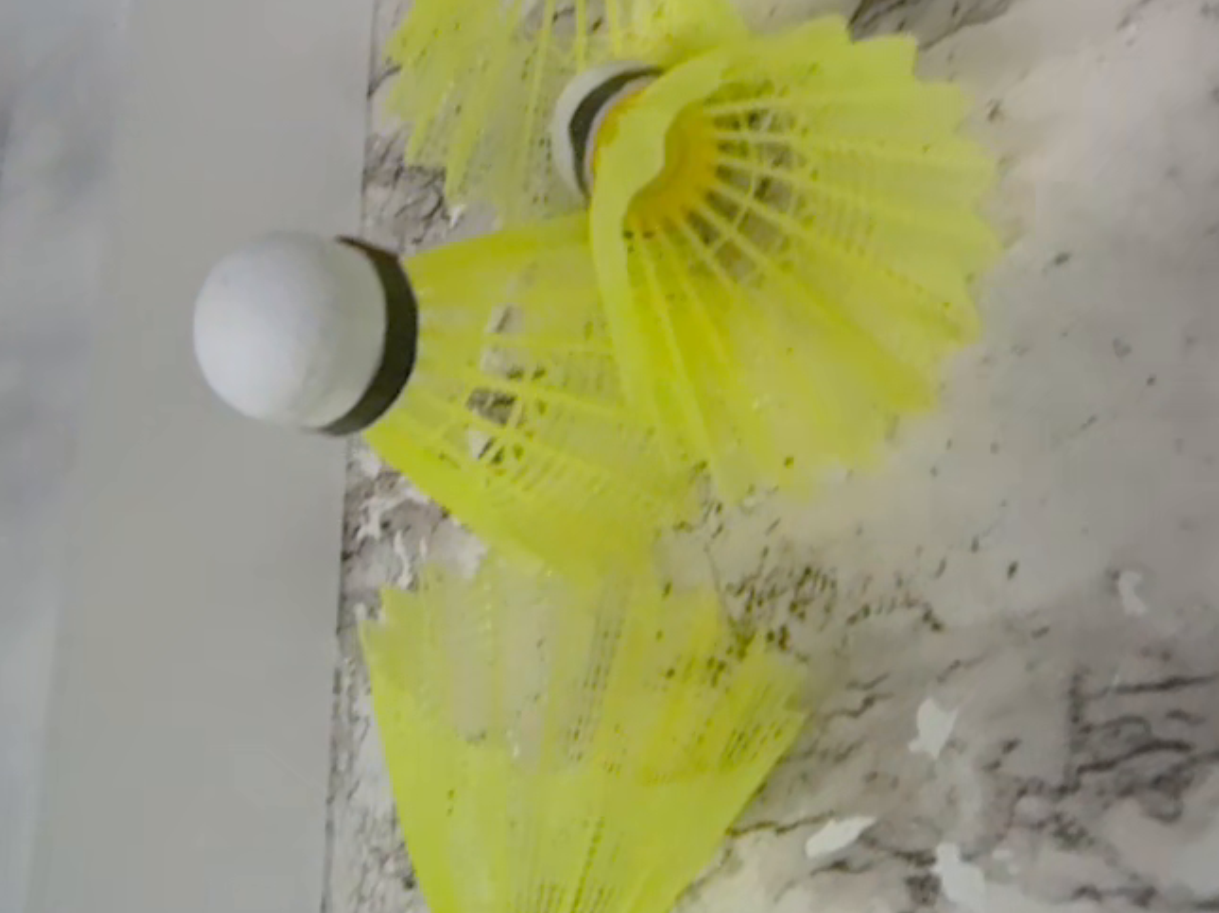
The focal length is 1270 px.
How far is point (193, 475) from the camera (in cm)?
24.4
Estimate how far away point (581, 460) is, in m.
0.219
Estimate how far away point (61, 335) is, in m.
0.350
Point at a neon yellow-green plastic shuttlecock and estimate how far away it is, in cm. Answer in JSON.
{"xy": [779, 171], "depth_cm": 21.0}
